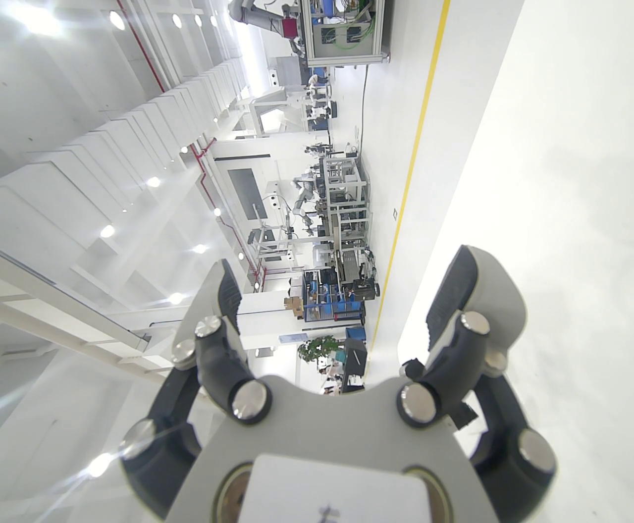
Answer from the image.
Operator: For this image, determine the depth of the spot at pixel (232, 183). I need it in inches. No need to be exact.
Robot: ~257 inches
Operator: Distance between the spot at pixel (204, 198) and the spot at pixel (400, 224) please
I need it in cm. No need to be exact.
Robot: ~522 centimeters
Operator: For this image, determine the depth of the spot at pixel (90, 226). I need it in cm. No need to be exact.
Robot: ~297 centimeters
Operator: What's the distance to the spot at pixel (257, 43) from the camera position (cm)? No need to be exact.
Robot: ~584 centimeters
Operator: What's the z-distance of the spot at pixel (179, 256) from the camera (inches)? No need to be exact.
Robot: ~198 inches
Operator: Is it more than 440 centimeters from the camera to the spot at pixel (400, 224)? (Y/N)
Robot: N
